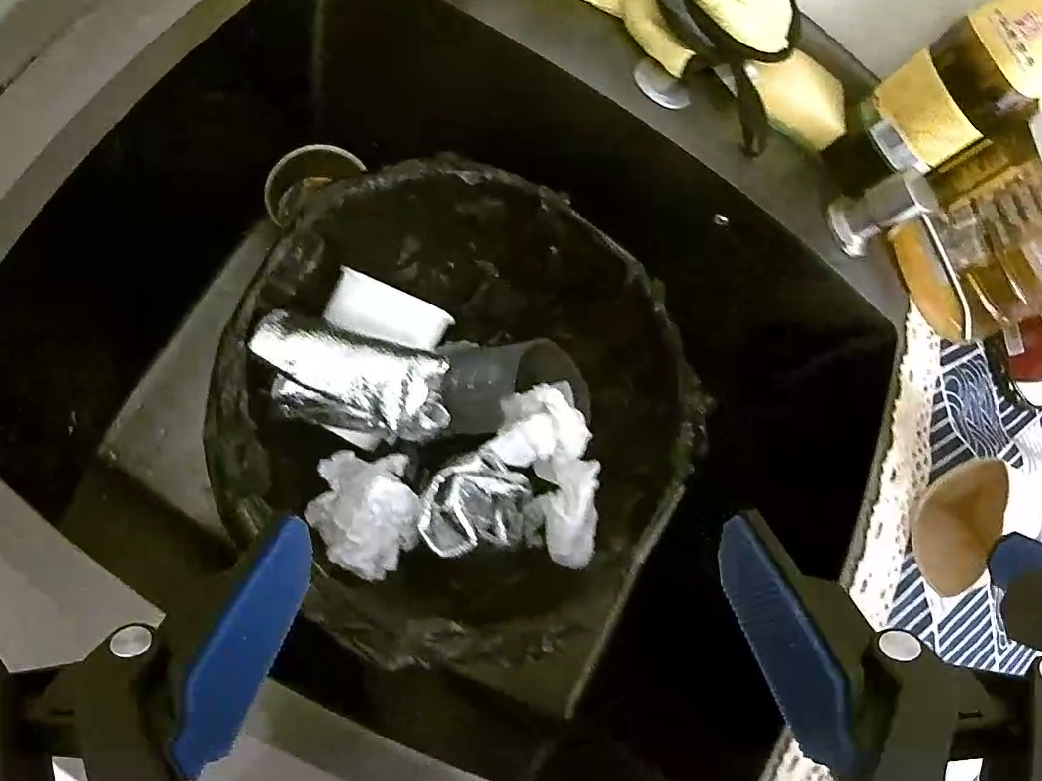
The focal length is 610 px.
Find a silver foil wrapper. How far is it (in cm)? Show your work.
Location: (338, 380)
Edge pixels: (335, 427), (361, 336)
Apparent span = sqrt((361 - 335)^2 + (427 - 336)^2) = 95 px
True span ≈ 4.7 cm
Distance from the camera = focal length * true span / apparent span = 610 * 4.7 / 95 = 30.2 cm
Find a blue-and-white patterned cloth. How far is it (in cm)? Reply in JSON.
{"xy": [975, 419], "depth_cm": 32.9}
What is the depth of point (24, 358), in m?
0.22
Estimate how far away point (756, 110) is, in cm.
29.7
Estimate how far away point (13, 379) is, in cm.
21.4
